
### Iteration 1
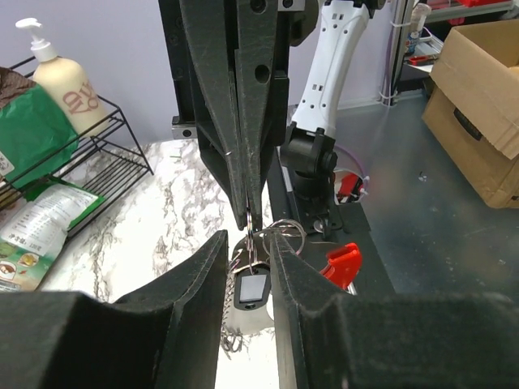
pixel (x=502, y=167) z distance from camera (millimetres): 490
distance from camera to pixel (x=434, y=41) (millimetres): 995

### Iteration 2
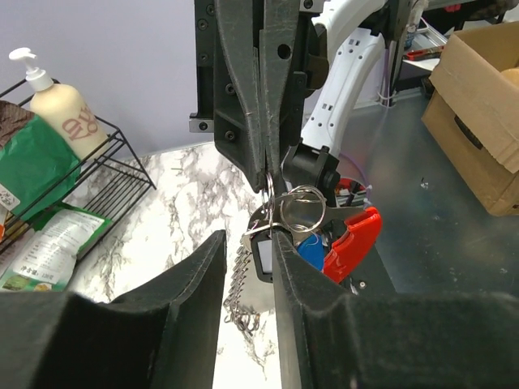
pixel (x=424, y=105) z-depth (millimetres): 766
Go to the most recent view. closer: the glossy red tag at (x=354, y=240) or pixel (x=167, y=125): glossy red tag at (x=354, y=240)
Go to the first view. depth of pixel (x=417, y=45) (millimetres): 981
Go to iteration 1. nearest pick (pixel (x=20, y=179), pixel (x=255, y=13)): pixel (x=255, y=13)
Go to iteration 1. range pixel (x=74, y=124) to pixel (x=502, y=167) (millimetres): 708
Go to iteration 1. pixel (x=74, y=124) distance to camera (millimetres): 548
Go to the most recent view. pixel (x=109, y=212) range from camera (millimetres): 681
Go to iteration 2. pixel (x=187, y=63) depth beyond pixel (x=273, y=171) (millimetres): 528
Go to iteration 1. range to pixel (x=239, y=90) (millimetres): 166
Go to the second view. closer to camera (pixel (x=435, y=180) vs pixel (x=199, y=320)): pixel (x=199, y=320)
